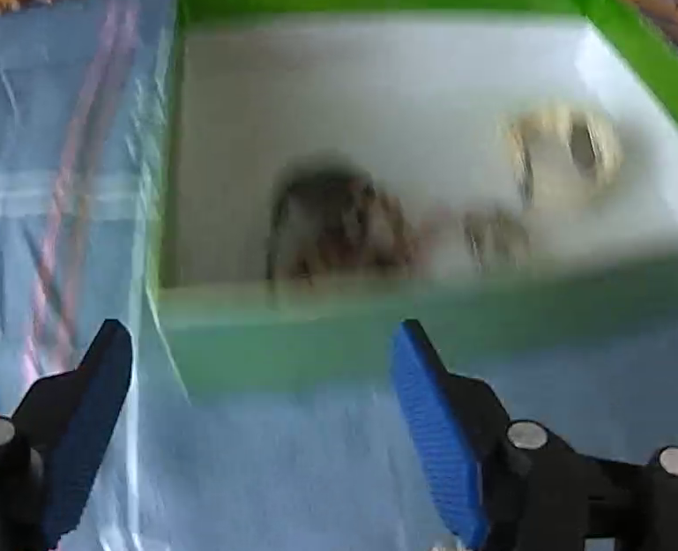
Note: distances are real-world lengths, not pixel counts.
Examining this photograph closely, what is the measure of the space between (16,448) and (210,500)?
130mm

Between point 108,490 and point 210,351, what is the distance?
74mm

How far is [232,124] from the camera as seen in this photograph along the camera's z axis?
0.945ft

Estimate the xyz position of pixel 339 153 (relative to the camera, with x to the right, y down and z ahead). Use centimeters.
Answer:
(0.1, -6.4, 28.2)

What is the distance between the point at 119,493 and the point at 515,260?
0.648ft

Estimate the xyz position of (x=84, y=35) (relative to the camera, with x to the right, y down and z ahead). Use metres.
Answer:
(-0.182, -0.171, 0.333)

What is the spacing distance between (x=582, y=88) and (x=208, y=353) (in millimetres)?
310

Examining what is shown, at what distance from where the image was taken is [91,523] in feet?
0.56

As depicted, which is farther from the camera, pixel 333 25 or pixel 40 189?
pixel 333 25

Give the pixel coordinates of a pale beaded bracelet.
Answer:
(568, 152)

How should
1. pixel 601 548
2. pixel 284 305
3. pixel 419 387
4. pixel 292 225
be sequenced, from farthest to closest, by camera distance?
pixel 292 225
pixel 601 548
pixel 284 305
pixel 419 387

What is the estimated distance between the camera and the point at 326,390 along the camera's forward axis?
21.1cm

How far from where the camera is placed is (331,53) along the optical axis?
0.31 metres

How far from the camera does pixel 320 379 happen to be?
20.0 centimetres

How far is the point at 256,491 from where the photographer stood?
0.614 ft

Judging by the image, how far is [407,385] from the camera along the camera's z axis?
10.9cm

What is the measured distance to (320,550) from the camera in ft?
0.58

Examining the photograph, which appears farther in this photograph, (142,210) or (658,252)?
(142,210)
